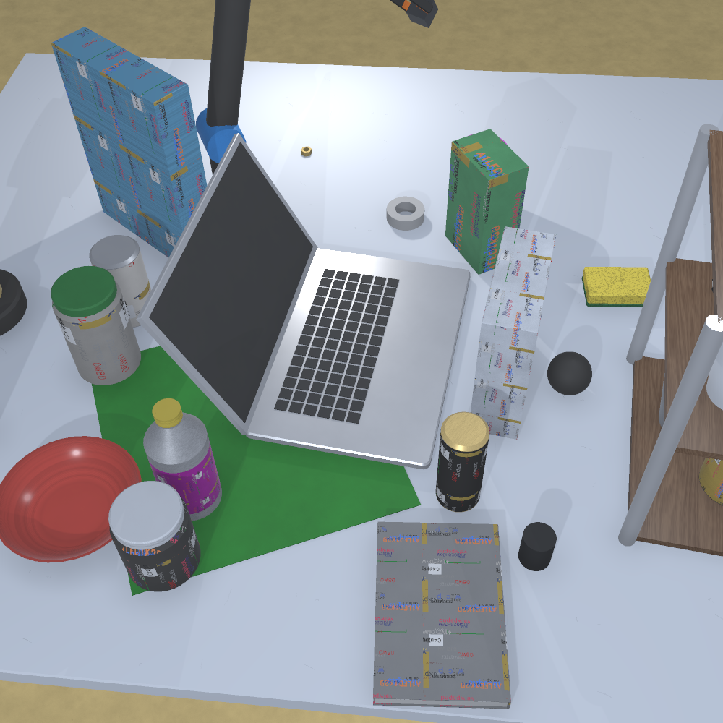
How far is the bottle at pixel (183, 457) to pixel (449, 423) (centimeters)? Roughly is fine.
I get 29 centimeters.
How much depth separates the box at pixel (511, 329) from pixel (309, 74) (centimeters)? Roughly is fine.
Depth difference is 69 centimeters.
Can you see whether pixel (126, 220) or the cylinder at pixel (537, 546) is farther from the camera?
Pixel (126, 220).
